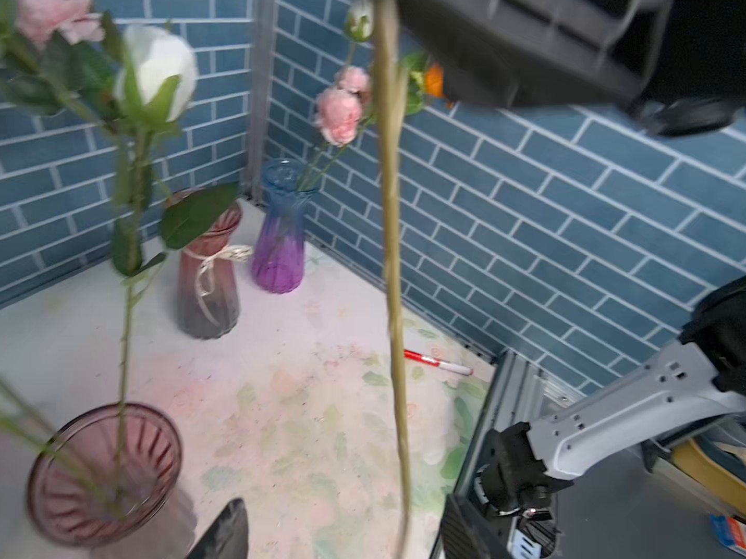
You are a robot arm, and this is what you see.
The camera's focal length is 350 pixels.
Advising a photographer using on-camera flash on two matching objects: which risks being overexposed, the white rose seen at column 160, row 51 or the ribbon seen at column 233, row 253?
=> the white rose
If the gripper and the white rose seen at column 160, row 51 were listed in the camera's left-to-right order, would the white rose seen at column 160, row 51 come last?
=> no
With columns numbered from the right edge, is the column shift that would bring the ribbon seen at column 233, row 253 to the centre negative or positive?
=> negative
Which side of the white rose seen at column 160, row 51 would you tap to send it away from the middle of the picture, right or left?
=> right
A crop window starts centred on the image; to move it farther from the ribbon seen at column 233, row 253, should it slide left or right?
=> right
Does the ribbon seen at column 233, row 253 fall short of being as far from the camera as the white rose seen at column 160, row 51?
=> no
